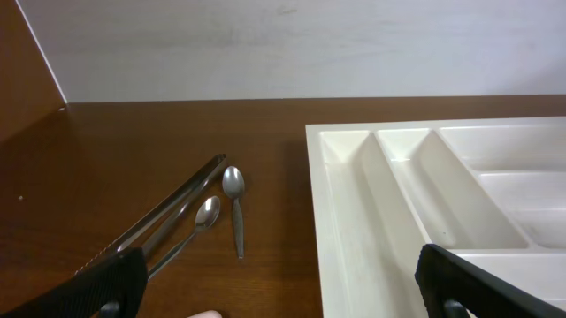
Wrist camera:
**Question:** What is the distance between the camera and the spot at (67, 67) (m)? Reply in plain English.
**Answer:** The spot at (67, 67) sits about 0.621 metres away.

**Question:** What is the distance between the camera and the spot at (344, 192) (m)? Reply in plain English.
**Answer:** The spot at (344, 192) sits about 0.370 metres away.

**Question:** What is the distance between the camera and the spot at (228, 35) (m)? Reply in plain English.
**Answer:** The spot at (228, 35) sits about 0.558 metres away.

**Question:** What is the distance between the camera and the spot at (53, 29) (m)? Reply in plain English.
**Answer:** The spot at (53, 29) sits about 0.580 metres away.

